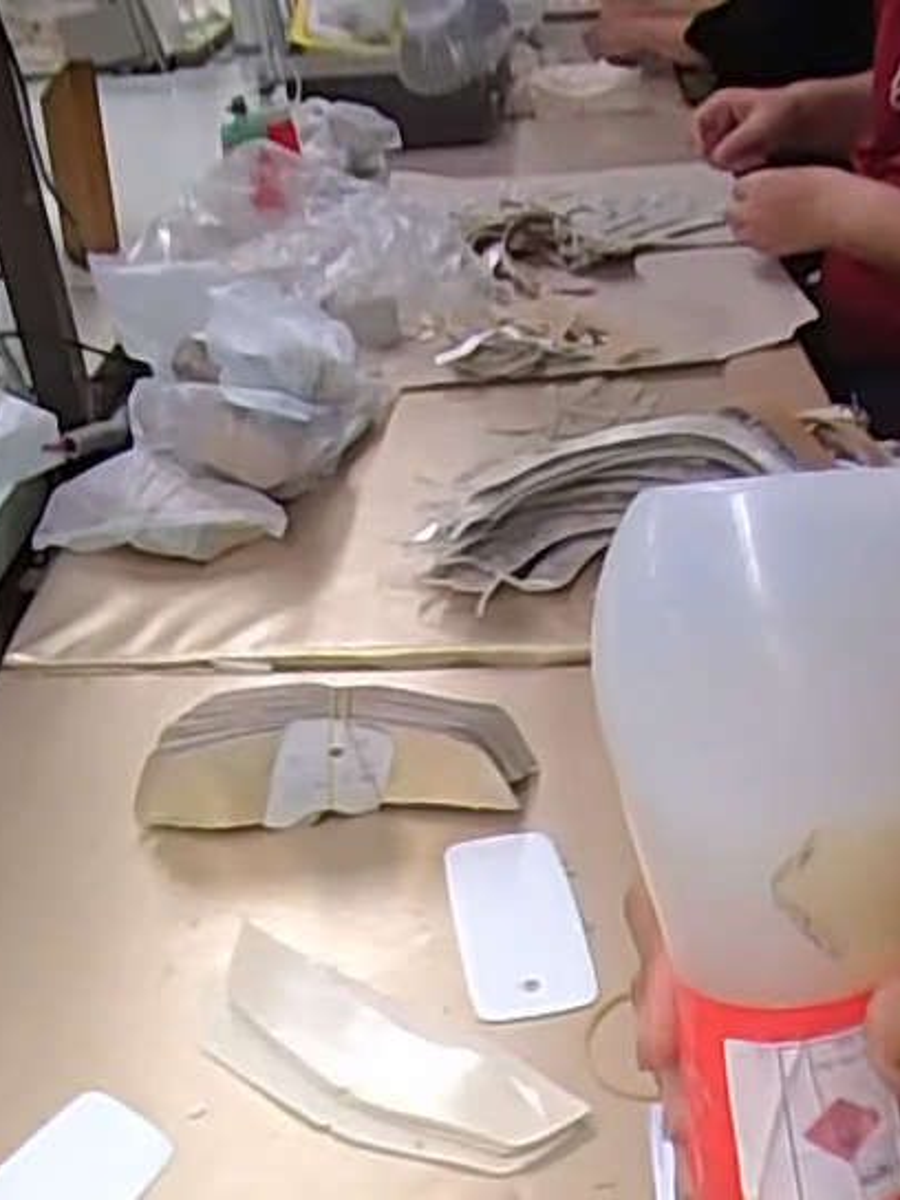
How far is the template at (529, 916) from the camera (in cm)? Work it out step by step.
Endpoints: (499, 834), (539, 1019)
Real span ≈ 8.2 cm
Span in pixels = sqrt((539 - 499)^2 + (1019 - 834)^2) = 189 px
Focal length ≈ 1300 px
Depth = focal length * real span / span in pixels = 1300 * 8.2 / 189 = 56.4 cm
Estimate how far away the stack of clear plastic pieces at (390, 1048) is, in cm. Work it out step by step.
Endpoints: (213, 989), (545, 1156)
Real span ≈ 14.3 cm
Span in pixels = sqrt((545 - 213)^2 + (1156 - 989)^2) = 372 px
Depth = focal length * real span / span in pixels = 1300 * 14.3 / 372 = 50.0 cm
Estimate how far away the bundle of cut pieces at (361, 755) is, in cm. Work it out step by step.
Endpoints: (136, 786), (536, 758)
Real span ≈ 19.3 cm
Span in pixels = sqrt((536 - 136)^2 + (786 - 758)^2) = 401 px
Depth = focal length * real span / span in pixels = 1300 * 19.3 / 401 = 62.6 cm
